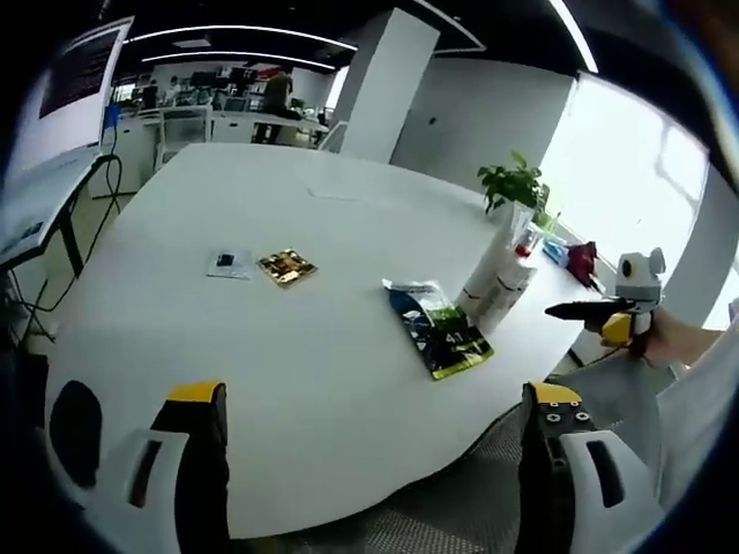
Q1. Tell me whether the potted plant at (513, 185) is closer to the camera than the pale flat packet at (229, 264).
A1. no

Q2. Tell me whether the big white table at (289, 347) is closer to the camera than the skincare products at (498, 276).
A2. yes

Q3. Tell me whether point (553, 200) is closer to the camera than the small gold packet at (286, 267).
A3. no

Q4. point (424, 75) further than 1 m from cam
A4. yes

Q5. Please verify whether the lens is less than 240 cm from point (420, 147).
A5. no

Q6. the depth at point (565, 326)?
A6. Its depth is about 0.466 m.

